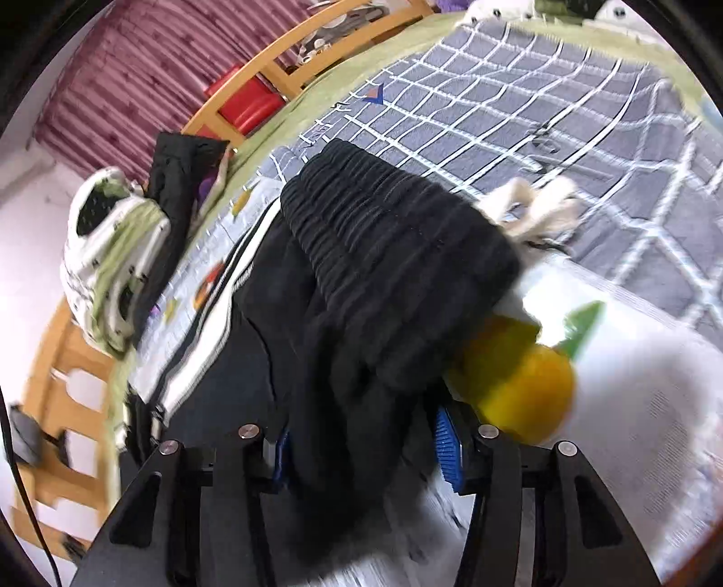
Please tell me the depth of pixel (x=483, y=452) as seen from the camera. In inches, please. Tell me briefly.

It's roughly 2.6 inches from the lens.

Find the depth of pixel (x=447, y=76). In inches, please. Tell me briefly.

Its depth is about 8.9 inches.

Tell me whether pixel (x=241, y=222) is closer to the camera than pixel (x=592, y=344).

No

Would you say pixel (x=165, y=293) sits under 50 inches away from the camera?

Yes

